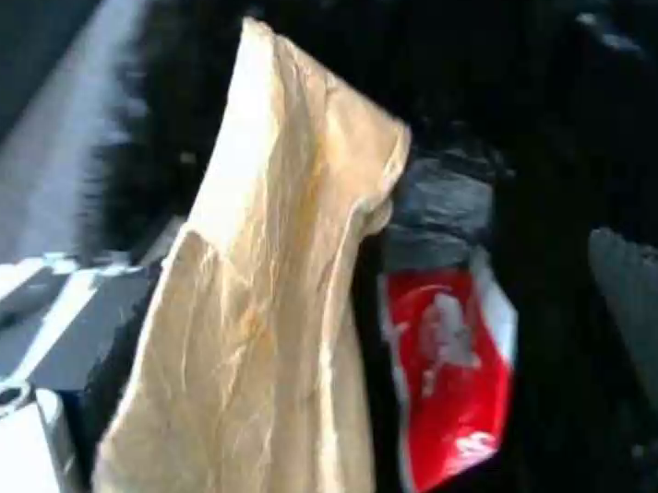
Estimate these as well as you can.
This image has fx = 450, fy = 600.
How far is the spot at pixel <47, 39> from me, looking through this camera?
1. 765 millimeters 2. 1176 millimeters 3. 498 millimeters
3
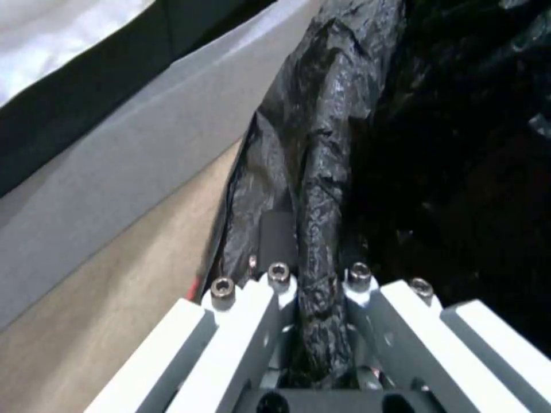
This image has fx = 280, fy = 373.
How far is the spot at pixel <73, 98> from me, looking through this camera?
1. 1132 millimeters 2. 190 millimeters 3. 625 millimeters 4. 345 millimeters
4
